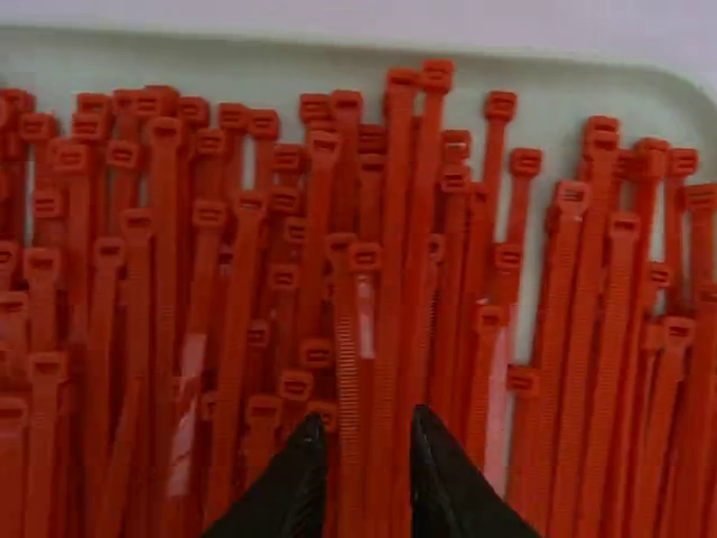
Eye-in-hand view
the pale shallow tray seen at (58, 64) from gripper fingertips = 14.1 centimetres.
lateral correction for the strap seen at (601, 142) = Right.
forward fingertip travel left to the strap seen at (601, 142) = 6.5 centimetres.
